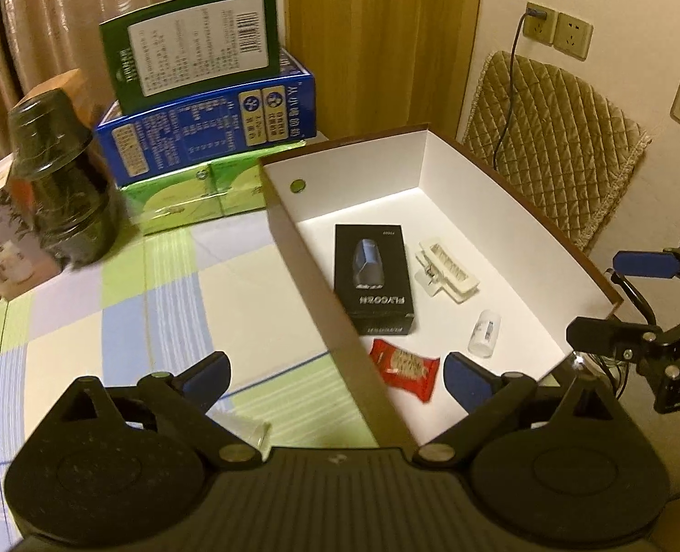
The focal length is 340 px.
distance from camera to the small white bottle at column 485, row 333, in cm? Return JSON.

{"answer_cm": 33.0}

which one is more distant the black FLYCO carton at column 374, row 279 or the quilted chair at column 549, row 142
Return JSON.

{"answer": "quilted chair"}

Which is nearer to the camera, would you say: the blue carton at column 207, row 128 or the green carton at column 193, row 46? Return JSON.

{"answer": "green carton"}

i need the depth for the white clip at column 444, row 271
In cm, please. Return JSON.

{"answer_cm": 38.2}

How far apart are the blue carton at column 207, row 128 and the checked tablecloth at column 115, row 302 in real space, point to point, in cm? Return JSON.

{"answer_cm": 25.5}

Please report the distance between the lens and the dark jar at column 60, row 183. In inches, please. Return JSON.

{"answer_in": 12.5}

